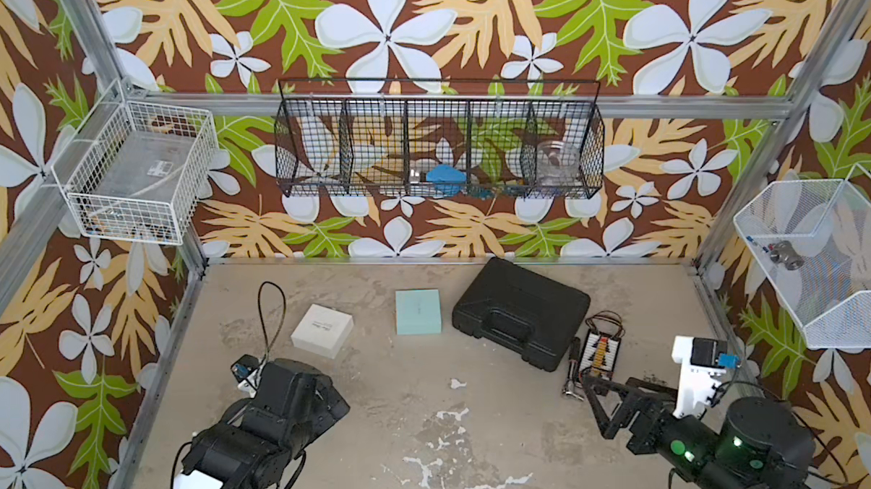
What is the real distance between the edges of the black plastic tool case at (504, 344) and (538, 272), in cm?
17.8
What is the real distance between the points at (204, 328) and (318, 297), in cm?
25.0
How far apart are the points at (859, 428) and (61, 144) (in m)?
1.297
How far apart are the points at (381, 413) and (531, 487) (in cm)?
29.8
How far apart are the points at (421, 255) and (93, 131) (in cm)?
68.7
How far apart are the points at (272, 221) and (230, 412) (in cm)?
68.9
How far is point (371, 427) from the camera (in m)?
0.977
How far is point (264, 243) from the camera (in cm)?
123.8
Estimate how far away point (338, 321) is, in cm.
109.2
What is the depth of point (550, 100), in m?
0.938
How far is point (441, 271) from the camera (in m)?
1.218
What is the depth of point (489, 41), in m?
0.878
